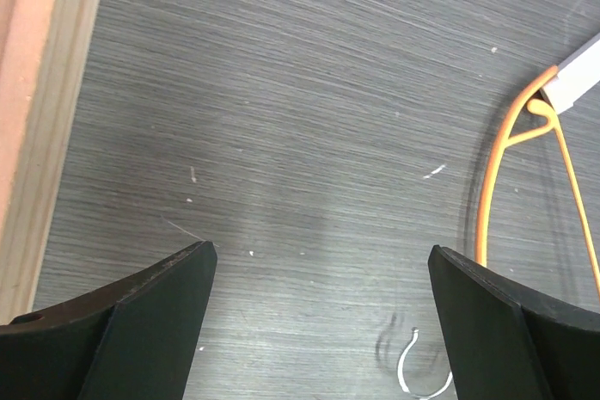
Based on this wrist cam shot, is the metal hook seen at (415, 331) left of where the TCP is now? no
How far must the end effector move forward until its tips are level with the metal hook seen at (415, 331)? approximately 1.3 inches
